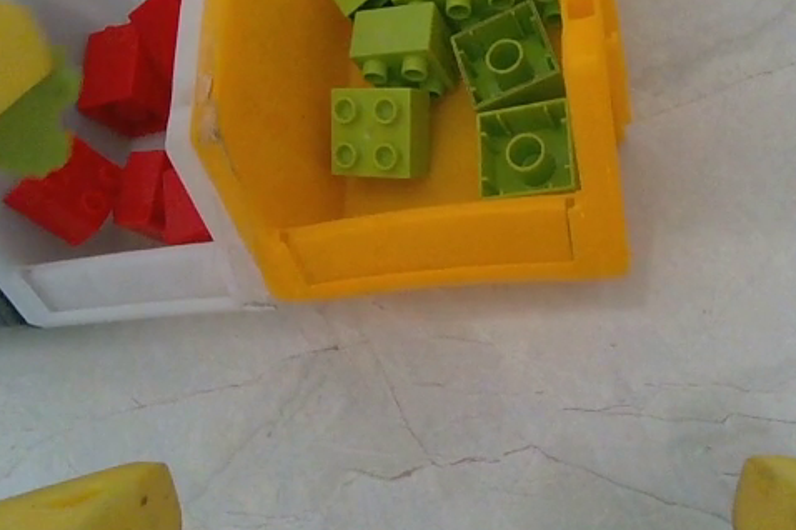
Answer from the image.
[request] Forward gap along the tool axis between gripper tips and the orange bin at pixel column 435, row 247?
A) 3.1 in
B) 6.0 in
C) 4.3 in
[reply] C
